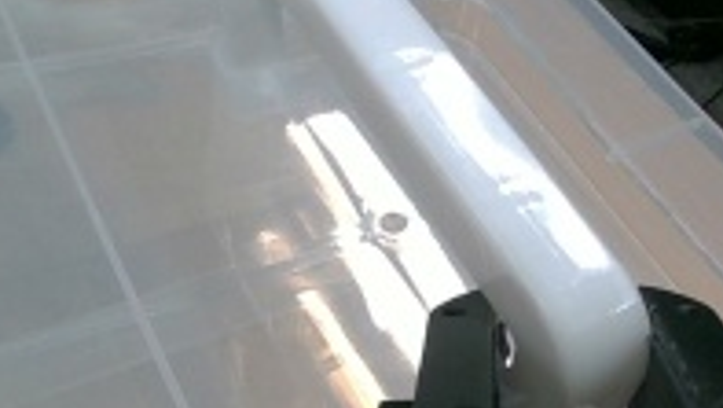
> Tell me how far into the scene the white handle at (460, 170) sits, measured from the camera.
~10.5cm
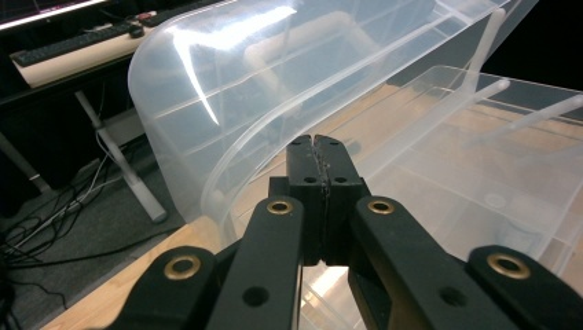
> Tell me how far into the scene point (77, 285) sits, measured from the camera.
~116.9cm
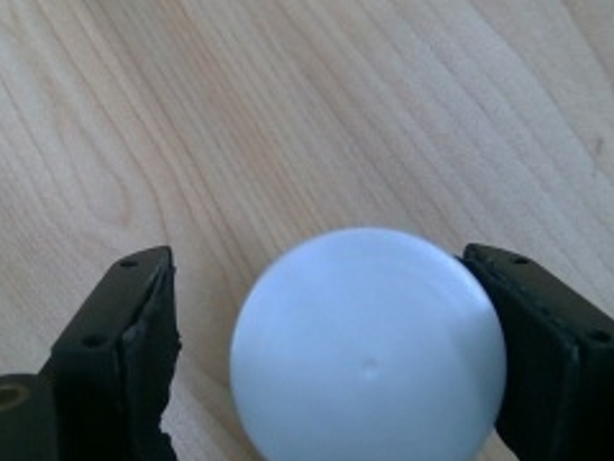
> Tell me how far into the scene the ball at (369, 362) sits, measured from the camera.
~9.0cm
